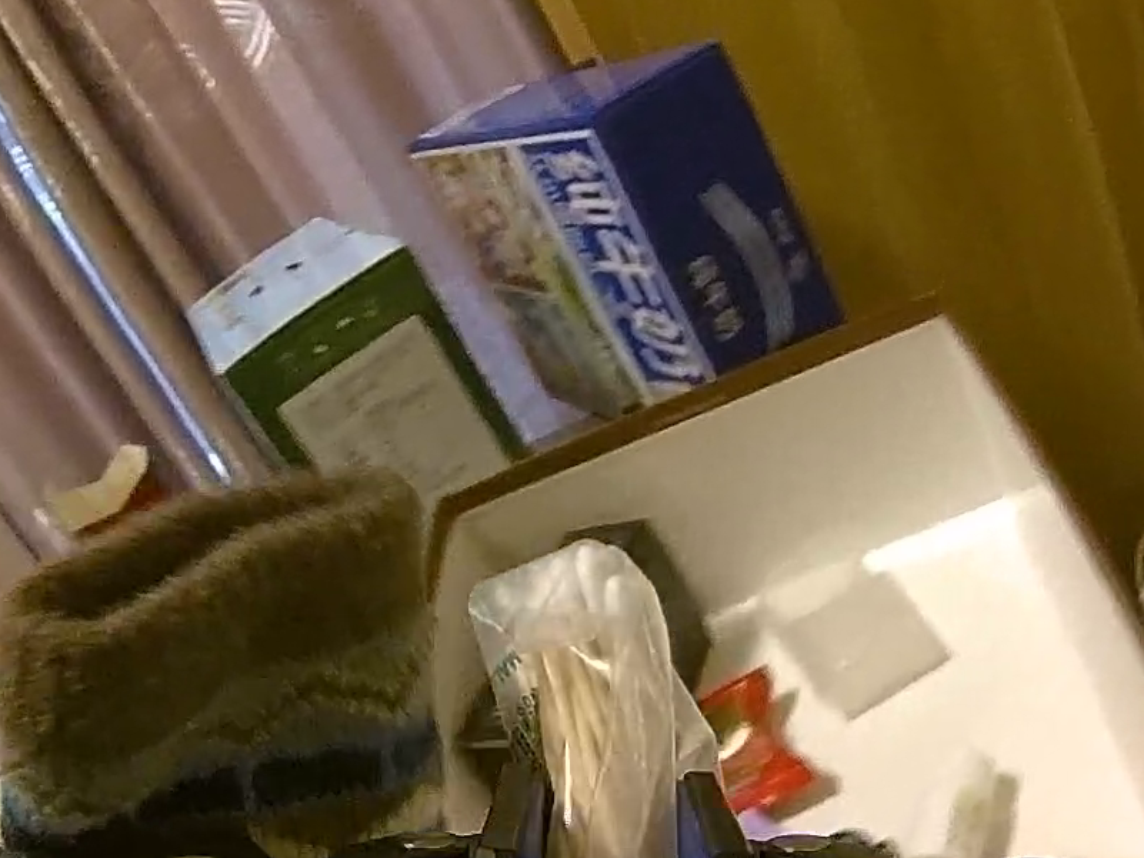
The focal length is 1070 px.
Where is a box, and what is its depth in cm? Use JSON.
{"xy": [336, 347], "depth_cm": 55.9}
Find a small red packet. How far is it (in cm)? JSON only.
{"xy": [764, 773], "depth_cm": 40.3}
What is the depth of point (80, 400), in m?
1.55
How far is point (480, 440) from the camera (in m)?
0.61
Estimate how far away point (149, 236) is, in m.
1.42
